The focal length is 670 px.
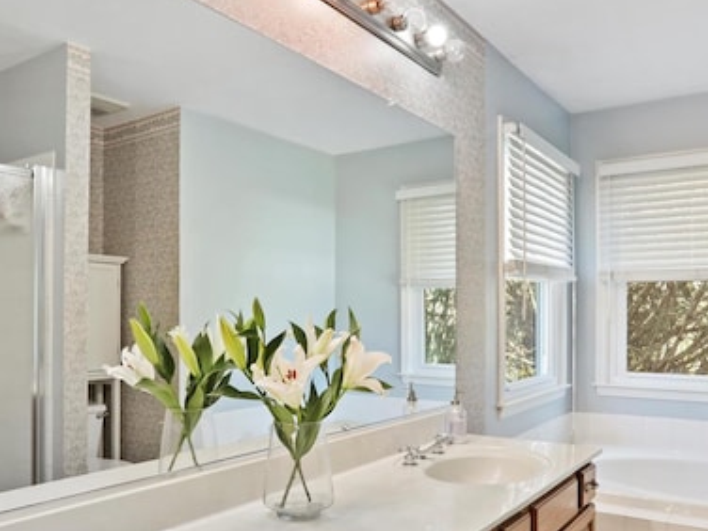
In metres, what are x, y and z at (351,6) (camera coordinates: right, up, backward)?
(-0.01, 0.78, -2.08)

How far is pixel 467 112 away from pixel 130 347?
189 cm

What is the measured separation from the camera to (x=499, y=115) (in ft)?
10.0

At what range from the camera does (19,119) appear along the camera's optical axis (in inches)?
45.7

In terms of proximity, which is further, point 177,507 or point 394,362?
point 394,362

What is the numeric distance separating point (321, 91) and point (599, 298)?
2469 mm

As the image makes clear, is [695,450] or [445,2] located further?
[695,450]

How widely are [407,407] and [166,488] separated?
1093 millimetres

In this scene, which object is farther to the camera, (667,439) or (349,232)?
(667,439)

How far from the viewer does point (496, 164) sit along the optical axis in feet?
9.84

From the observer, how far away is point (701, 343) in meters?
3.66

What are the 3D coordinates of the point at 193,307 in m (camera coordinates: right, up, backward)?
(-0.36, -0.10, -1.48)

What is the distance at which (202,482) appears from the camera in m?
1.41

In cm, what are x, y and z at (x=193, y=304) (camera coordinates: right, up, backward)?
(-36, -9, -148)

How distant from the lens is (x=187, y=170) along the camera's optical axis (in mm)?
1503

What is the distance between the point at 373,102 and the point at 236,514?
1.36 metres

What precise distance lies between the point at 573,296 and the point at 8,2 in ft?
11.0

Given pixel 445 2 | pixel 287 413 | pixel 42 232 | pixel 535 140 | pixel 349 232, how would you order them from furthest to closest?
pixel 535 140, pixel 445 2, pixel 349 232, pixel 287 413, pixel 42 232

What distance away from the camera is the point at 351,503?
154 centimetres

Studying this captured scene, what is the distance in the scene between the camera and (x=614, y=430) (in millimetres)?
3707

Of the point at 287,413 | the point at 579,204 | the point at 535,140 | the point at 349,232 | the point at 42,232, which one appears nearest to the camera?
the point at 42,232

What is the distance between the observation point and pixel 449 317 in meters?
2.51

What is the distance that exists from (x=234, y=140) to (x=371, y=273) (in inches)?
26.5
